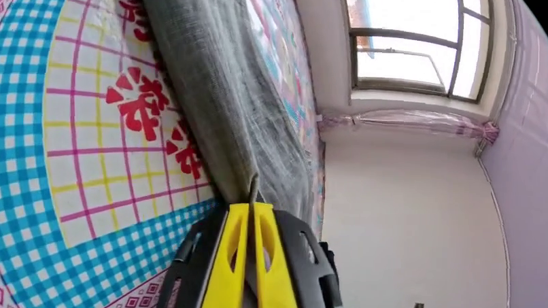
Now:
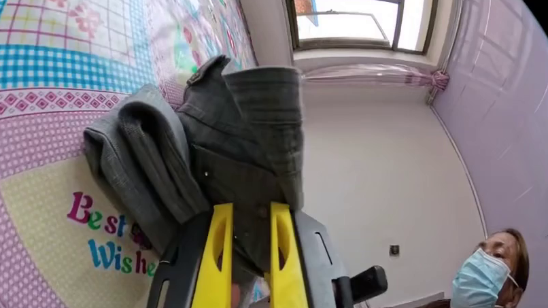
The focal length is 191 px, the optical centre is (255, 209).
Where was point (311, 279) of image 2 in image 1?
moved
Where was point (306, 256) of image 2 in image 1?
moved
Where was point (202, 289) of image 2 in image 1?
moved
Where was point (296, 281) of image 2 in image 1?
moved
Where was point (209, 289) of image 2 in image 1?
moved
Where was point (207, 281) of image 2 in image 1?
moved
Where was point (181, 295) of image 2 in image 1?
on the gripper
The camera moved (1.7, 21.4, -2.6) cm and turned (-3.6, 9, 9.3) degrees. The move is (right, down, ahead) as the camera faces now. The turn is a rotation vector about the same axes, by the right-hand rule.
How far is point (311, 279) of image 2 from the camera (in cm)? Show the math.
Match in image 1: it moved, so can't triangulate
Estimated depth ≈ 7.5 cm
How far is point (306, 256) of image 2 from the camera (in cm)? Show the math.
Match in image 1: it moved, so can't triangulate
Estimated depth ≈ 8.5 cm
